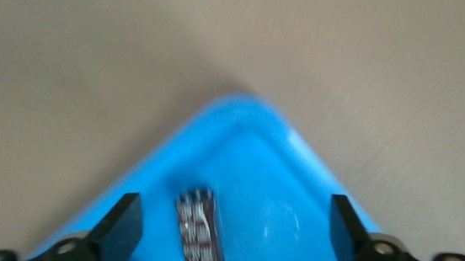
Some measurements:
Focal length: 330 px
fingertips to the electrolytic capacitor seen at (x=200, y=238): 8.2cm
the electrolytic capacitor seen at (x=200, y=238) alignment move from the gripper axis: 2.9cm left, then 4.8cm down
